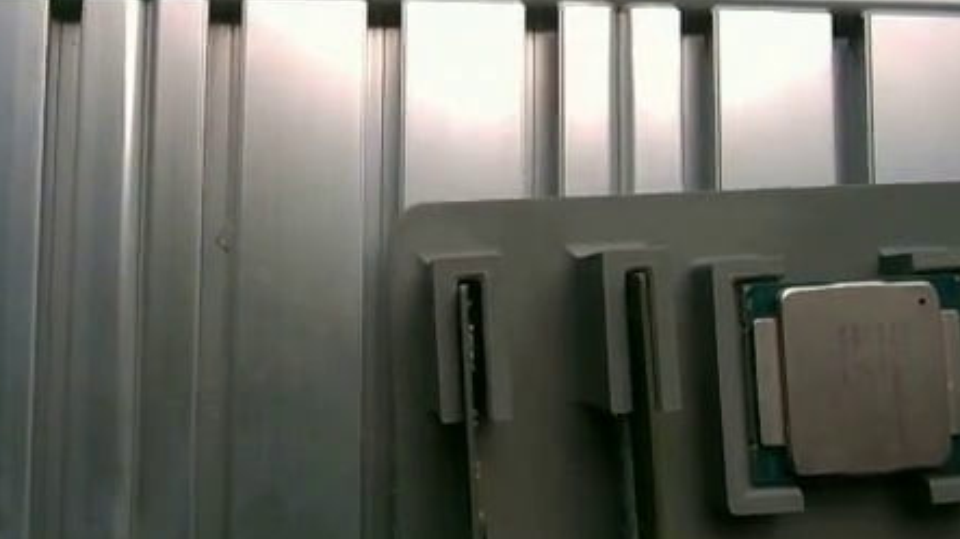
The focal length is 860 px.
The square silver processor at (865, 360) is approximately 4 cm in width.
The square silver processor at (865, 360) lies at roughly 19 cm from the camera.
